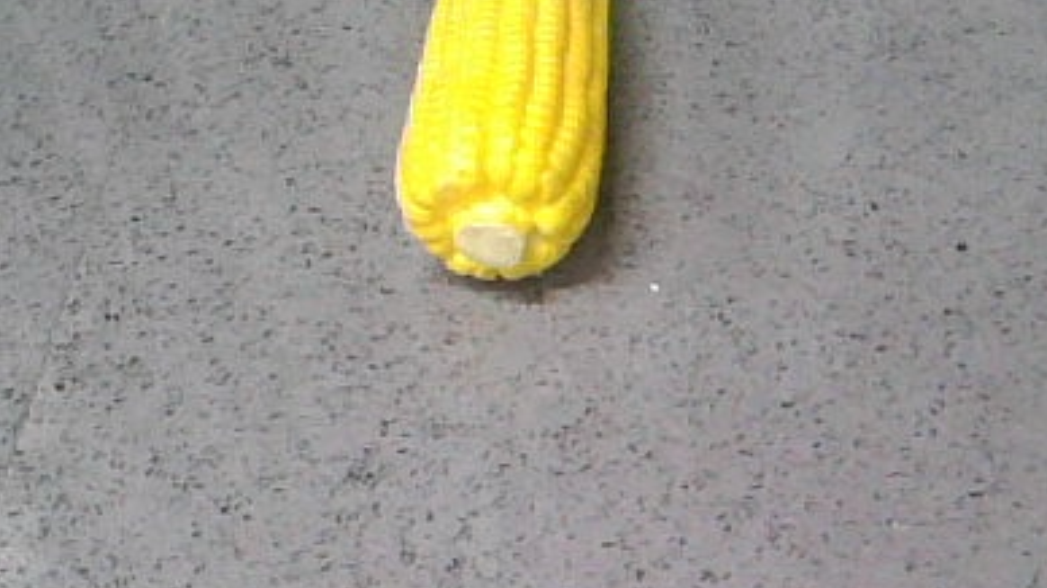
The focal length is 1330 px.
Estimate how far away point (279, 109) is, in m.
0.399
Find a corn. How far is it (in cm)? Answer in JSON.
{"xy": [497, 171], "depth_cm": 32.1}
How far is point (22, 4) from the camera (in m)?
0.430
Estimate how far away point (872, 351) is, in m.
0.337
